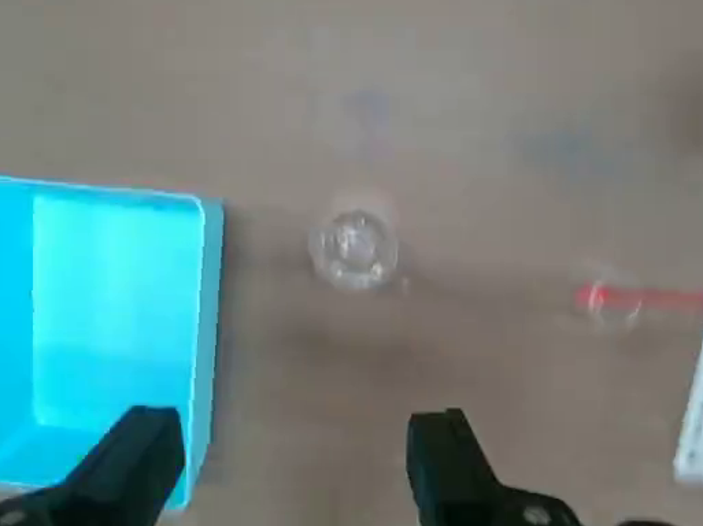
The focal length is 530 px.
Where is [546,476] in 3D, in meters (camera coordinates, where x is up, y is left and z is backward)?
(-0.249, -0.227, -0.629)

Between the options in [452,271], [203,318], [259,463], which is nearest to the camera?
[203,318]

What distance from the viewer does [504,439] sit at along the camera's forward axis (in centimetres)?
62.3

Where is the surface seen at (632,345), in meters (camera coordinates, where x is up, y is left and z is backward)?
(-0.092, -0.310, -0.596)

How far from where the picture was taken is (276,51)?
0.553m

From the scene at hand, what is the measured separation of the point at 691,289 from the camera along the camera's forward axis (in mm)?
582

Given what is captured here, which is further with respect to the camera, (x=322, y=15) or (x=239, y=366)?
(x=239, y=366)

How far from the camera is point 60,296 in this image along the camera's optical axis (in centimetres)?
61.5

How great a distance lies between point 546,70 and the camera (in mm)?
546

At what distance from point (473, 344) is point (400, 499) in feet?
0.694

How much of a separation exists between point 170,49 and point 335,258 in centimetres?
28.7

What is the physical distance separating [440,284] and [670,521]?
393mm

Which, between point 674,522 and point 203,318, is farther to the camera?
point 674,522

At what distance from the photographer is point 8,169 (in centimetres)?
58.8

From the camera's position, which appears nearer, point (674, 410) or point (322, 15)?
point (322, 15)

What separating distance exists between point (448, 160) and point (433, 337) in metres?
0.197

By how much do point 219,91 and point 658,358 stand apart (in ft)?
1.850

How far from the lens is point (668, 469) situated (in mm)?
621

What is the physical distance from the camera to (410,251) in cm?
58.7

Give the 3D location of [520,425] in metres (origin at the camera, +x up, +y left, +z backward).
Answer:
(-0.187, -0.193, -0.619)

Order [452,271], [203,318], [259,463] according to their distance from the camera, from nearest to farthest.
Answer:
[203,318] < [452,271] < [259,463]

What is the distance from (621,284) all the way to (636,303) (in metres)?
0.027

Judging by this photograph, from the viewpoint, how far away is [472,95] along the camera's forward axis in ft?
1.816
